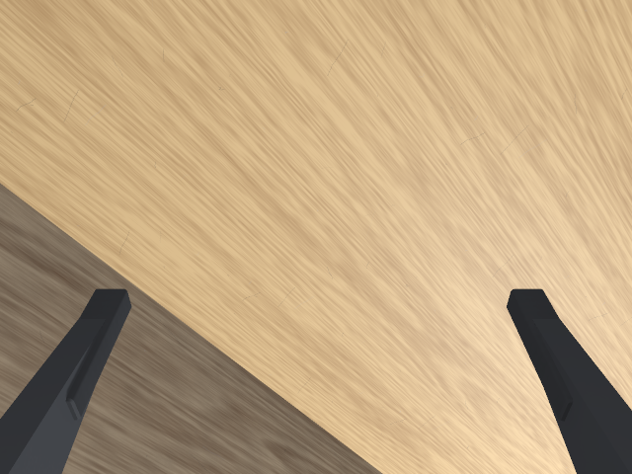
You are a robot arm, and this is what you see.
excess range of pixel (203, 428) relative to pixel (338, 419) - 278 millimetres.
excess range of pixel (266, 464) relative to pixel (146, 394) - 94 millimetres.
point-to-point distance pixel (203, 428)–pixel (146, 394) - 92 millimetres.
